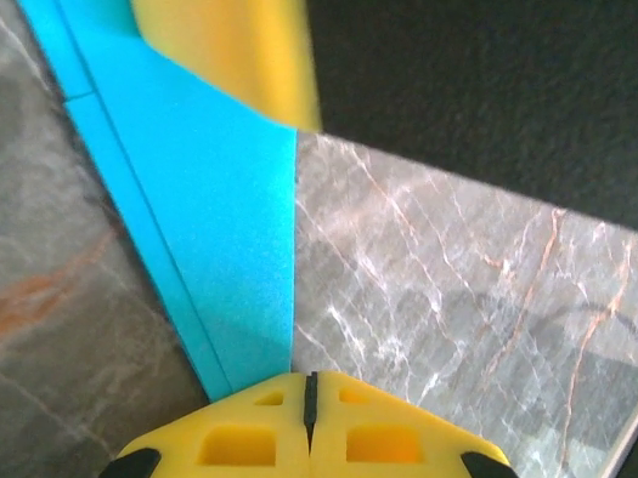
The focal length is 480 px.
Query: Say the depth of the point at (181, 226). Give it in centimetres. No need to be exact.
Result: The camera is 7 centimetres from the point at (181, 226).
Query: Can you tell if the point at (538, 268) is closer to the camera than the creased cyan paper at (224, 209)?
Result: No
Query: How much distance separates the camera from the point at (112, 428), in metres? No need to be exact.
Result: I'd say 0.07 metres.
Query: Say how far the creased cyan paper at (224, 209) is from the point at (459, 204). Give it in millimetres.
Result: I'd say 71 millimetres.
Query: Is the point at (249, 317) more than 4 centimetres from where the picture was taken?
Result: Yes
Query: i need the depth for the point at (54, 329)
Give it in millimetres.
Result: Maybe 65 millimetres.
